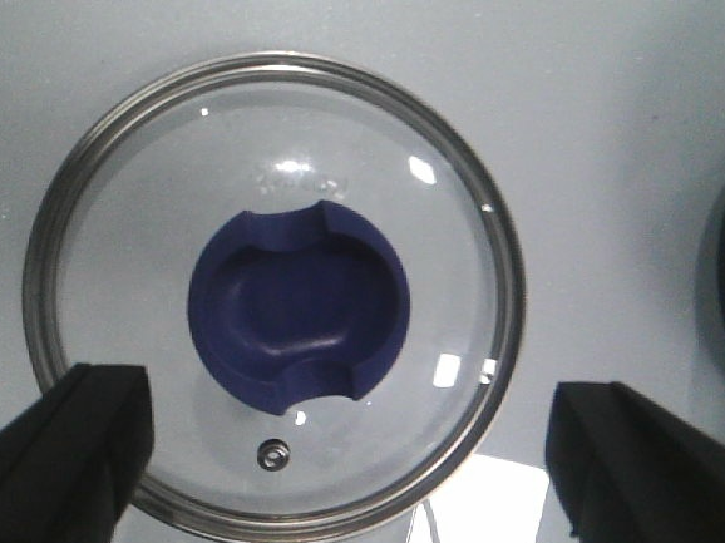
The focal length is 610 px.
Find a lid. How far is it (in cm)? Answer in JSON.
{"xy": [272, 232], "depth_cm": 17.4}
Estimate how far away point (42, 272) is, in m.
0.21
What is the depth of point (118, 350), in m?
0.22
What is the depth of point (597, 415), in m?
0.09
